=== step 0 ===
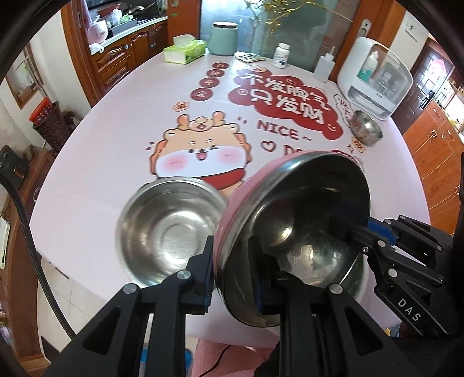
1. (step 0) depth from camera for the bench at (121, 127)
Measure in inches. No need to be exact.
13 inches
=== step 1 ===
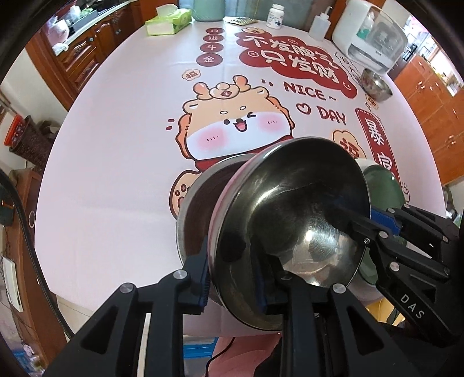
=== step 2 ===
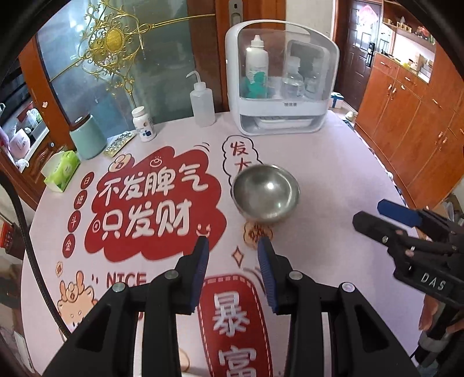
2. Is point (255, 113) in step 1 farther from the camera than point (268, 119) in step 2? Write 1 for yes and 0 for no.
0
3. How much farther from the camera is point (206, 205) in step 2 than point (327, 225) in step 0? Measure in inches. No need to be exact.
8 inches
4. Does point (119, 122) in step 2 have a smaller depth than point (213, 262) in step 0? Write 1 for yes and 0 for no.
0
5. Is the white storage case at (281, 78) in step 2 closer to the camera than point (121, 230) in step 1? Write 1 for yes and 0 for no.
0
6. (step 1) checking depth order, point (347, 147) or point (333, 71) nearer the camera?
Point (347, 147)
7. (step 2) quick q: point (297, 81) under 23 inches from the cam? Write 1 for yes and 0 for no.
1
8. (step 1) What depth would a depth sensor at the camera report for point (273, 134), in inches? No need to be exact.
10 inches
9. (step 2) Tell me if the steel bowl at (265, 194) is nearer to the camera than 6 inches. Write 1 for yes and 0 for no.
0
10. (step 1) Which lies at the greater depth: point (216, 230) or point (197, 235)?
Point (197, 235)
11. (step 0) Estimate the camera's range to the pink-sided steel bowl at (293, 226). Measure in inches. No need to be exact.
6 inches
